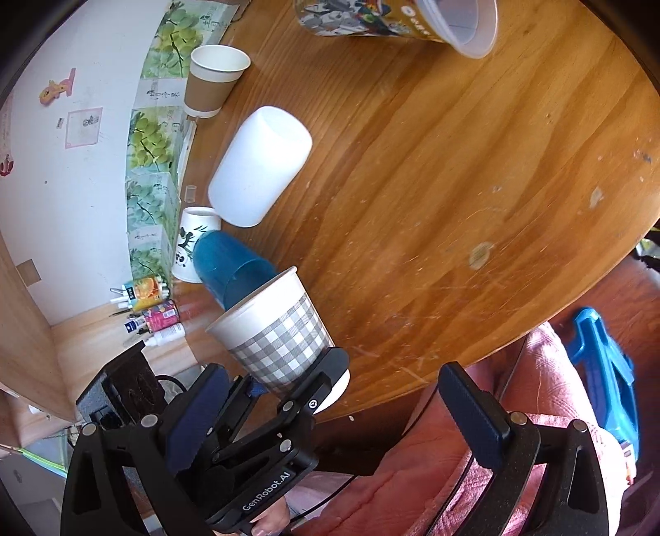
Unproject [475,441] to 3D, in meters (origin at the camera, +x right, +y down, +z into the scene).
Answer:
(0.052, 0.055, 0.070)

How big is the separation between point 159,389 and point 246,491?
105mm

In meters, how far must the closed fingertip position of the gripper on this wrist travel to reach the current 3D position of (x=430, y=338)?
0.073

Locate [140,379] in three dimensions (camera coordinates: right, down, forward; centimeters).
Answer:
(-12.2, 5.6, 12.0)

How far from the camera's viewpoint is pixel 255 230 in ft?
0.838

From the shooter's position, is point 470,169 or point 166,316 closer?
point 470,169

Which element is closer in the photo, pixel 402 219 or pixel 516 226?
pixel 516 226

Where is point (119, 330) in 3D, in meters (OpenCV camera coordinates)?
(-0.603, 0.113, 0.526)

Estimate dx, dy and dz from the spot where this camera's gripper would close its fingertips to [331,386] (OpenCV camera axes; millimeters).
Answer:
(-2, 17, 8)

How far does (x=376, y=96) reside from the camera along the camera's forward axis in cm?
13.1

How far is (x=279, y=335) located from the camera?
0.434ft

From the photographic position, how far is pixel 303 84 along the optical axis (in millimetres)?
161

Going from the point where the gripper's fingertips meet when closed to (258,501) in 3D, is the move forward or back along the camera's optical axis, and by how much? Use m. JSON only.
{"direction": "back", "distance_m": 0.047}

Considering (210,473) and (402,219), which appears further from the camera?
(402,219)

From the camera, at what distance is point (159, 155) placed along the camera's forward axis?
0.359 metres

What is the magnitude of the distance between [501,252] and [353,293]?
0.368ft

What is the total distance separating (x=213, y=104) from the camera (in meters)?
0.212

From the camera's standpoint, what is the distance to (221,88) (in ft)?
0.626

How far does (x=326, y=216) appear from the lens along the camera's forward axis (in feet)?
0.627

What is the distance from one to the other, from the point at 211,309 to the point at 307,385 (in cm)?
34.1

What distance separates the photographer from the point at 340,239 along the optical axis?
7.43 inches

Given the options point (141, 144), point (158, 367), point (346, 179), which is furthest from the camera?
point (158, 367)

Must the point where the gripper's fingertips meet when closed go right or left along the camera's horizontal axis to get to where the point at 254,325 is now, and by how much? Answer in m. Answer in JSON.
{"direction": "left", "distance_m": 0.042}

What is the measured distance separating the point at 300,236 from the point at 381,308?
92 mm

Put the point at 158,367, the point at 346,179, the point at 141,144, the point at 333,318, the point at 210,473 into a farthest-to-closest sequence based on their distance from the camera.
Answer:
the point at 158,367
the point at 141,144
the point at 333,318
the point at 346,179
the point at 210,473

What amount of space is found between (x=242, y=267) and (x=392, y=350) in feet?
0.460

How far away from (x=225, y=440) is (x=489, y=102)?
0.888 feet
